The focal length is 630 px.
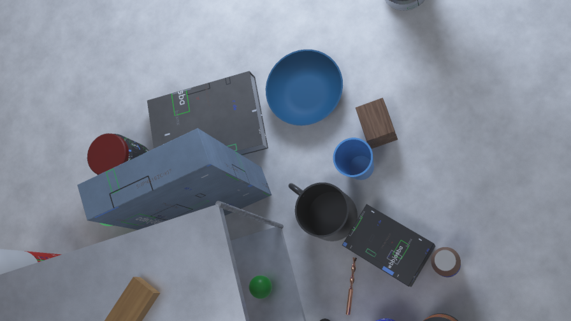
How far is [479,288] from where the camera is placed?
1012 mm

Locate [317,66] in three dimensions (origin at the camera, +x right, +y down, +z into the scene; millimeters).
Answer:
(59, -173, 1152)

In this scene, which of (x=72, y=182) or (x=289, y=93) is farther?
(x=72, y=182)

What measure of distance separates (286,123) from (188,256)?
406 mm

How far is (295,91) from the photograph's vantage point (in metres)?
1.161

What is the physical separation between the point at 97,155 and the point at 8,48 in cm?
42.4

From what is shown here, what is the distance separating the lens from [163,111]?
1191 mm

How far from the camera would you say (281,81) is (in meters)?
1.164

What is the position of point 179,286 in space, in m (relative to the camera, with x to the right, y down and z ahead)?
(-0.139, 0.166, 0.821)

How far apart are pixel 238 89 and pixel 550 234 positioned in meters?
0.591

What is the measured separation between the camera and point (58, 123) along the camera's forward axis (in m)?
1.291

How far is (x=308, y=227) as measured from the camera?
42.30 inches

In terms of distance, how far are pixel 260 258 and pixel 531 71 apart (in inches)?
22.28

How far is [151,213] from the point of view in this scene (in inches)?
38.36

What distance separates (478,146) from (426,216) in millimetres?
148

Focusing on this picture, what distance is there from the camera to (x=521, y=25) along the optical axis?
42.44 inches

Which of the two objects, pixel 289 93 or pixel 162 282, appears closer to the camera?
pixel 162 282

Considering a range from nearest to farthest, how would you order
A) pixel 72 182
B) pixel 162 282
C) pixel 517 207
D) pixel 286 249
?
pixel 162 282, pixel 517 207, pixel 286 249, pixel 72 182

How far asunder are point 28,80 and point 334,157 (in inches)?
28.19

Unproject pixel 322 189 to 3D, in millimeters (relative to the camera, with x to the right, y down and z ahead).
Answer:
(63, 50, 1074)

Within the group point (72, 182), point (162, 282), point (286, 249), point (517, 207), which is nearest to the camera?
point (162, 282)

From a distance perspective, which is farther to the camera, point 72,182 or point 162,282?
point 72,182

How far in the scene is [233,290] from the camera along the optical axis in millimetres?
800
